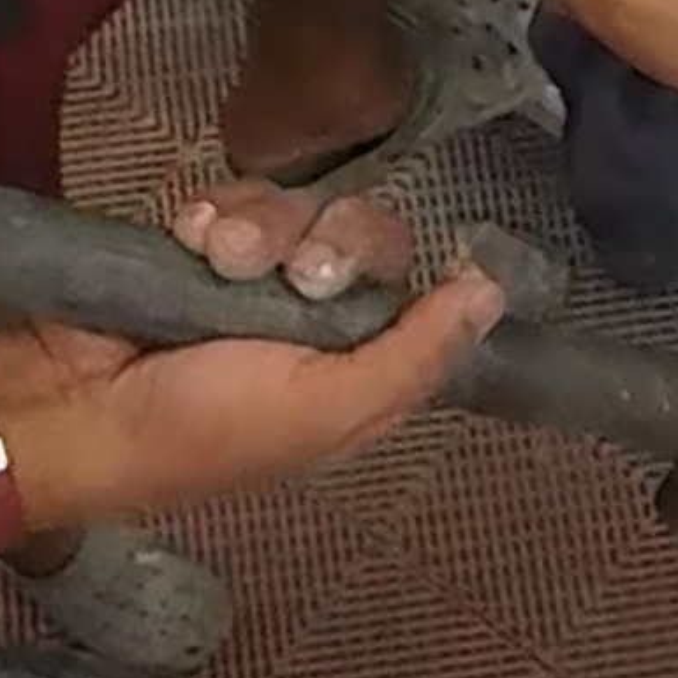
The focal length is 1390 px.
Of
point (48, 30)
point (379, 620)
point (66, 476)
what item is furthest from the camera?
point (379, 620)

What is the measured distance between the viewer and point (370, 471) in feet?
4.525

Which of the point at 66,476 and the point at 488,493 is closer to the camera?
the point at 66,476

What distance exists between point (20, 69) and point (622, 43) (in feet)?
0.841

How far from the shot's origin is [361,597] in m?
1.344

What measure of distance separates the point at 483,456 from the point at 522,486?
1.91 inches

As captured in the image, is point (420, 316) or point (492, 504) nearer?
point (420, 316)

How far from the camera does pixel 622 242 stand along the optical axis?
1.517 ft

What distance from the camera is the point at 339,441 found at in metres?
0.384

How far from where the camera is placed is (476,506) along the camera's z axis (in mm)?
1364

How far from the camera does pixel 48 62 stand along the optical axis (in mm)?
542

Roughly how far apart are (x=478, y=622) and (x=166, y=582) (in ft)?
0.986

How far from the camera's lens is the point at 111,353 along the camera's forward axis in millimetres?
390

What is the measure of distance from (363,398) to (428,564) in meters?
0.995

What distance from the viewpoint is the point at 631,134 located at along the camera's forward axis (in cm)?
40.4

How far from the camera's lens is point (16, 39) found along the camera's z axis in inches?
21.14

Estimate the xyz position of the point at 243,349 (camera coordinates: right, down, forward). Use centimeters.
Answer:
(-2.6, 0.3, 38.3)

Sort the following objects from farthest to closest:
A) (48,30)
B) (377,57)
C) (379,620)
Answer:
1. (379,620)
2. (377,57)
3. (48,30)

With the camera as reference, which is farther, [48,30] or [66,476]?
[48,30]

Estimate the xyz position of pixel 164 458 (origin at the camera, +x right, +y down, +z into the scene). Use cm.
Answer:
(-4.7, 3.3, 38.1)

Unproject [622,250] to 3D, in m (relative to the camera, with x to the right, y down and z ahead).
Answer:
(0.096, -0.030, 0.466)

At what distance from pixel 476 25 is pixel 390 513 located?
579mm

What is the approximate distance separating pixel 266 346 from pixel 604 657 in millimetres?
1021
